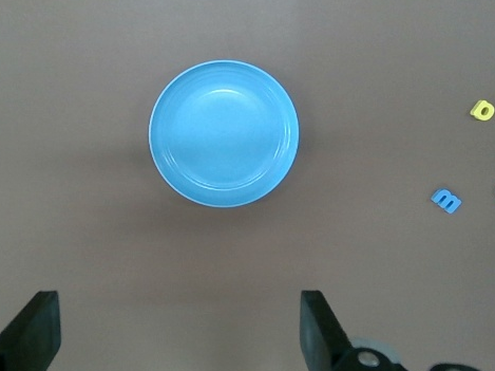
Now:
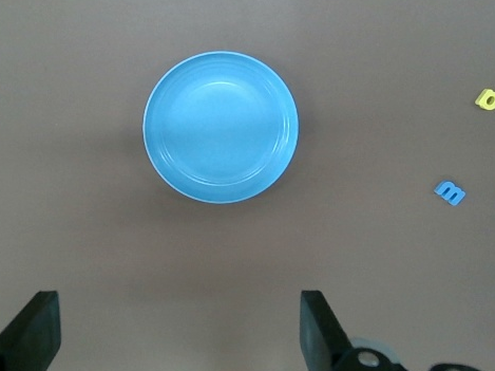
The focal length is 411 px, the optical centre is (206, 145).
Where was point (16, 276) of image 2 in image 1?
[21, 277]
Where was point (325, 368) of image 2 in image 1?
on the gripper
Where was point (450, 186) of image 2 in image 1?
[446, 194]
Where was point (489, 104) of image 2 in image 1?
[483, 114]
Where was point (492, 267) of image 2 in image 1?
[488, 275]
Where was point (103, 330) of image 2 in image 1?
[106, 332]
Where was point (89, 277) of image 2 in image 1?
[92, 279]
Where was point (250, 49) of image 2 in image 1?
[253, 58]
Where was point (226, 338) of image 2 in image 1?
[226, 342]
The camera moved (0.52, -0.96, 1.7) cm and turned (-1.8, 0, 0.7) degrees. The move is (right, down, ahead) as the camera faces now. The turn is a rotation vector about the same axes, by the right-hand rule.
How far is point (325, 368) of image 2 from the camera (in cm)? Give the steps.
Same point in image 1: it moves with the camera, so can't triangulate
Depth by eye ≈ 11.9 cm
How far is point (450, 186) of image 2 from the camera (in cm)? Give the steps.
Same point in image 1: (446, 194)
Lens distortion: small
Without the rotation = (446, 194) rotated by (1.8, 0, -0.7) degrees = (446, 178)
Shift in y = 178 − 186 = -8 px, too small to triangulate
Depth by eye ≈ 56.0 cm
